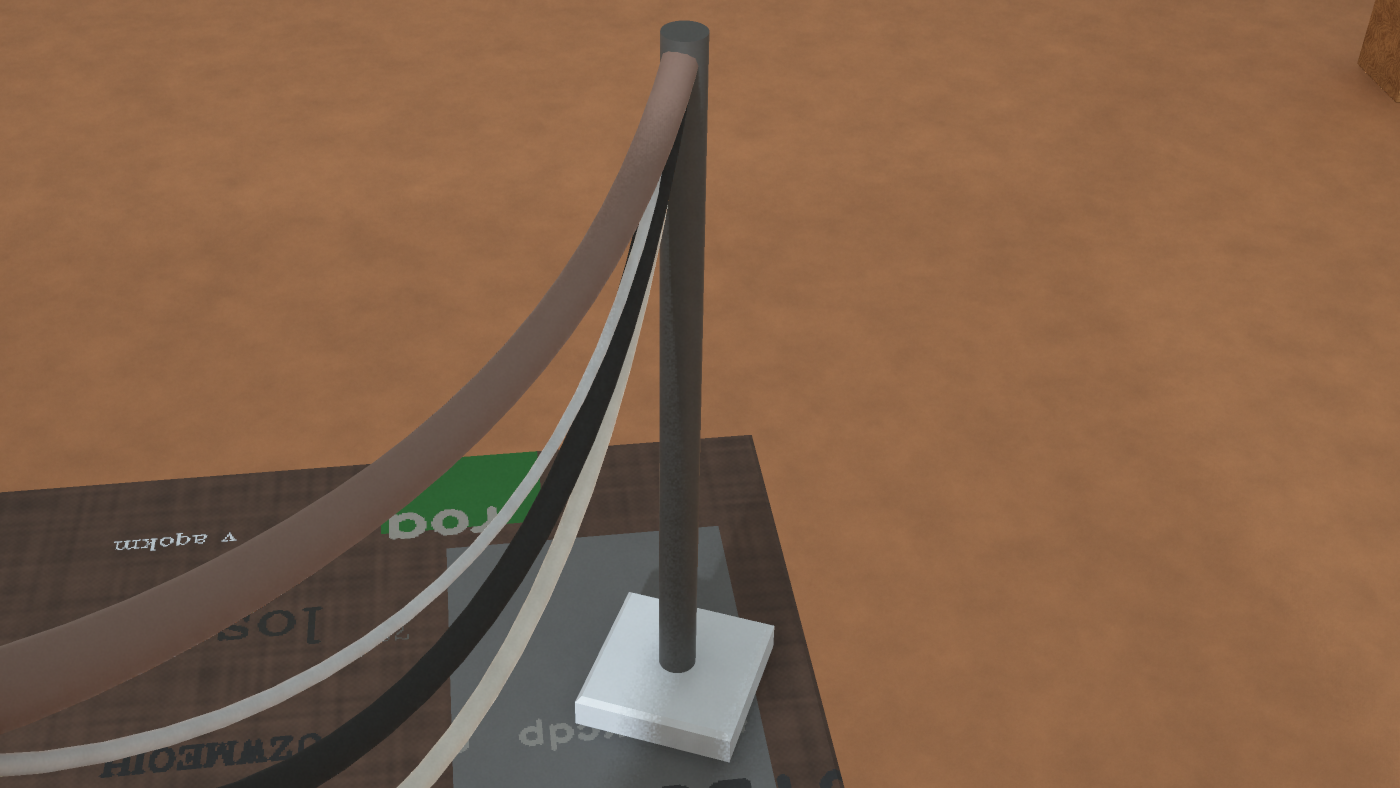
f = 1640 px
**whether the spot at pixel (82, 54) is farther from the viewer than the spot at pixel (807, 625)
Answer yes or no.**
Yes

**Which has the larger distance to the camera, the spot at pixel (383, 507) or the spot at pixel (617, 57)?**
The spot at pixel (617, 57)

**what is distance between the spot at pixel (458, 2) and the spot at pixel (807, 625)
Answer in feet. Round it.**
5ft

**The spot at pixel (19, 225) from the spot at pixel (1105, 490), distance in feet? Round it.**
4ft

